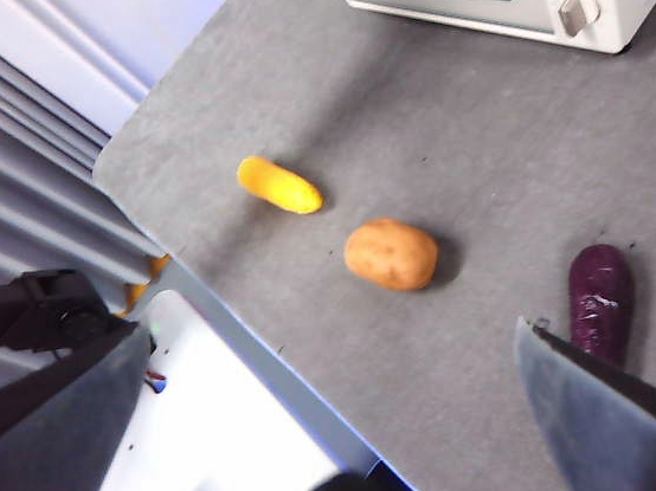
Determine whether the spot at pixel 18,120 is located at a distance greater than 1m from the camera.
Yes
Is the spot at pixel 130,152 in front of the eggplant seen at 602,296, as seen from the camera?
No
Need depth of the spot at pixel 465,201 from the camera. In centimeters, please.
Approx. 51.1cm
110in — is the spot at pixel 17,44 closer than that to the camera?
Yes
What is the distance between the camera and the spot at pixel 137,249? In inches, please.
Approx. 71.8in
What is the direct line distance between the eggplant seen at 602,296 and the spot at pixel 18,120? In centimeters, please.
Approx. 148.0cm
